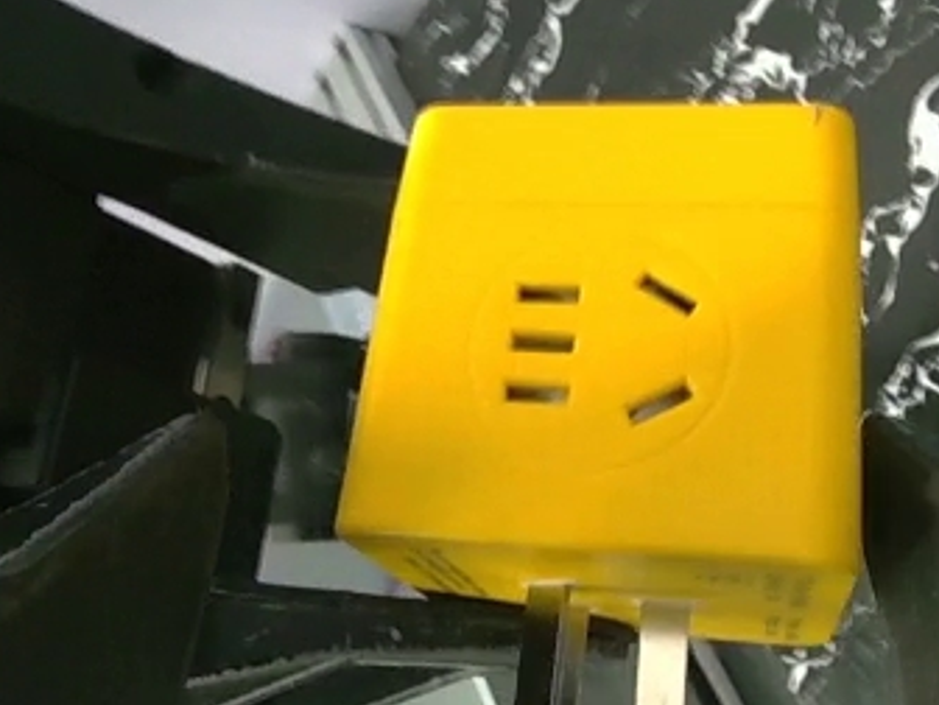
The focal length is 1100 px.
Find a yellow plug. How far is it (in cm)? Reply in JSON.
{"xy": [610, 398], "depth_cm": 12.3}
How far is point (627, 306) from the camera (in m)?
0.127
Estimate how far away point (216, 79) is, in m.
0.171
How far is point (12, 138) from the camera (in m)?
0.163
